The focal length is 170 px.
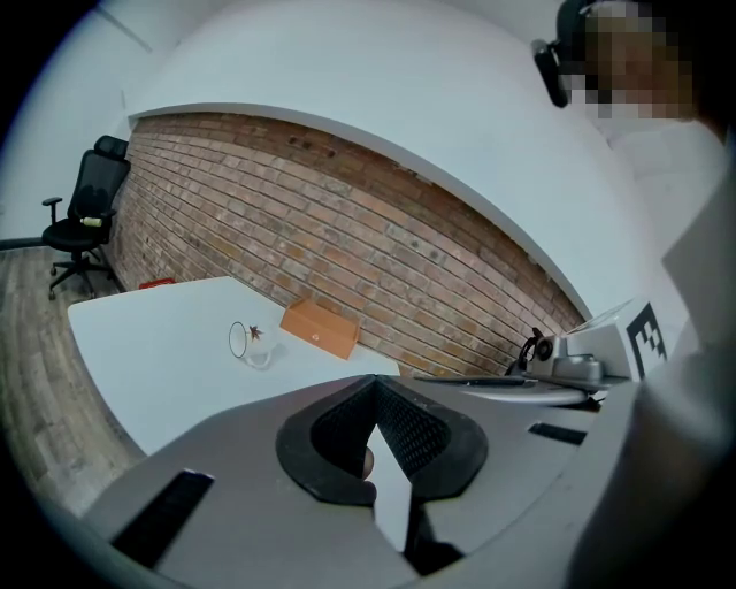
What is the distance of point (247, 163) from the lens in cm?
54.0

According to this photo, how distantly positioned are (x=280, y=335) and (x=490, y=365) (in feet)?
2.91

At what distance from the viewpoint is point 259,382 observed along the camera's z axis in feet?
0.94

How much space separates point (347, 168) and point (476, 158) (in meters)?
0.45

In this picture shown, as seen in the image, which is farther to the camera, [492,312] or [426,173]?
[492,312]

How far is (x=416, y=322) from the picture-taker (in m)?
0.65

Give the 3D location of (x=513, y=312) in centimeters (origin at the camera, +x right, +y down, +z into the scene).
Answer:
(64.1, 8.7, 65.4)

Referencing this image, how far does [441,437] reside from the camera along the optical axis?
1.99 inches

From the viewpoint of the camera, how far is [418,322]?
2.138 feet

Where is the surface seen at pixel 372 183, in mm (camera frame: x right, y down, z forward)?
(3, -398, 569)

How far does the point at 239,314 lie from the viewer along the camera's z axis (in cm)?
44.3

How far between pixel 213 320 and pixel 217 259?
16.38 inches

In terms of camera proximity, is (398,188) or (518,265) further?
(518,265)

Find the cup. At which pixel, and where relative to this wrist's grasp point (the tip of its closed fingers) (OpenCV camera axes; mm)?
[247, 344], offset (-252, 49, 185)

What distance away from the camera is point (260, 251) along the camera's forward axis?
601 millimetres

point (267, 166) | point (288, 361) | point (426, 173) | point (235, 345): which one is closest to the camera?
point (235, 345)

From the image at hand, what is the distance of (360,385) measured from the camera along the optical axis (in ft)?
0.32

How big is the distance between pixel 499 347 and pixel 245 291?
110.7 centimetres
